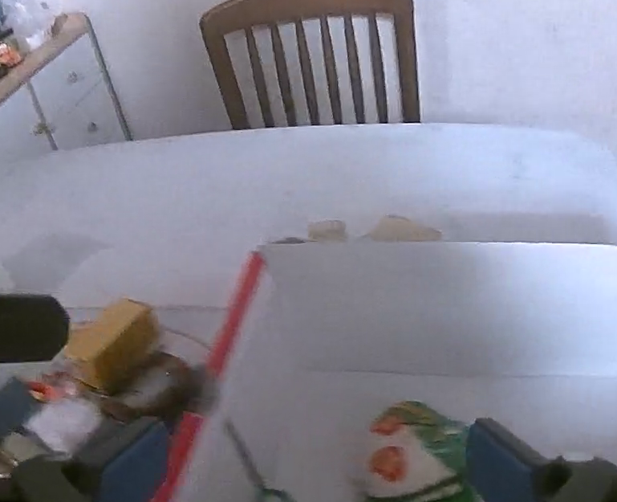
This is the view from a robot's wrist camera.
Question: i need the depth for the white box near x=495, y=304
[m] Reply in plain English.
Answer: From the lens, the white box near x=495, y=304 is about 0.342 m away.

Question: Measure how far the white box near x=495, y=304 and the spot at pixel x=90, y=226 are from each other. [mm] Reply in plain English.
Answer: Going straight from the white box near x=495, y=304 to the spot at pixel x=90, y=226 covers 457 mm.

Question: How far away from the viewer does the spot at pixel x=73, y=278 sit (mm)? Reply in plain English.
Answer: In camera coordinates, the spot at pixel x=73, y=278 has a depth of 562 mm.

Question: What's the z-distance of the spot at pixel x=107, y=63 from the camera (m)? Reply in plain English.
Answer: The camera is separated from the spot at pixel x=107, y=63 by 1.422 m.

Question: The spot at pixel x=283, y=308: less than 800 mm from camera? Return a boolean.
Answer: True

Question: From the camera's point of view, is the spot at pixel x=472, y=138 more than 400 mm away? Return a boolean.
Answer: True

